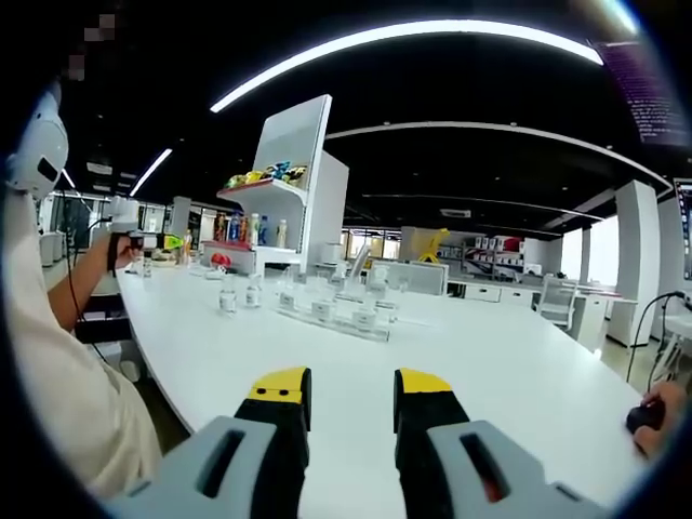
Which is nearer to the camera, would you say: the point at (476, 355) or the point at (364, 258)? In the comparison between the point at (476, 355) and the point at (364, 258), the closer to the camera is the point at (476, 355).
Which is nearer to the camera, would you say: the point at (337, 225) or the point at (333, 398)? In the comparison between the point at (337, 225) and the point at (333, 398), the closer to the camera is the point at (333, 398).
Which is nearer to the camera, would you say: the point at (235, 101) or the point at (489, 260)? In the comparison between the point at (235, 101) and the point at (489, 260), the closer to the camera is the point at (235, 101).
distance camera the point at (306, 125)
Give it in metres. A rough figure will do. Relative to the camera, the point at (306, 125) sits at a depth of 1.4 meters.
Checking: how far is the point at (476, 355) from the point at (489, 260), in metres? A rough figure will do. A straight line from the point at (476, 355) to the point at (489, 260) would be 6.1 meters long.
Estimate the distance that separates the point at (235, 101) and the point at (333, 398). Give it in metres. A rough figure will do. The direct distance between the point at (235, 101) and the point at (333, 398) works out to 3.0 meters.
